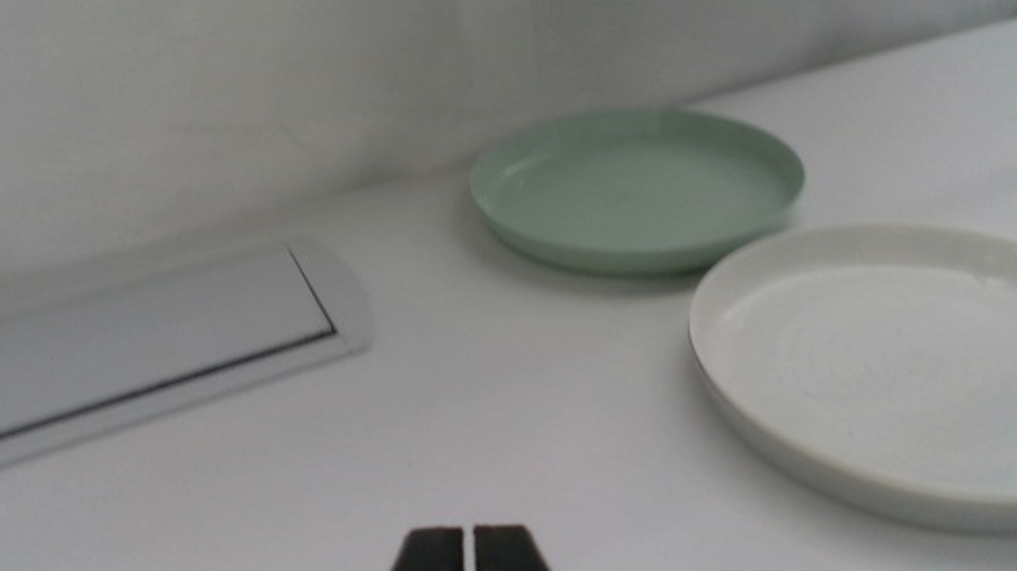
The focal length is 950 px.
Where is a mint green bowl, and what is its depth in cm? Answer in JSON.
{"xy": [630, 194], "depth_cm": 52.1}
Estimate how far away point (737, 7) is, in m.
0.646
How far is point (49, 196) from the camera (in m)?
0.485
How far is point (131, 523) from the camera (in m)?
0.350
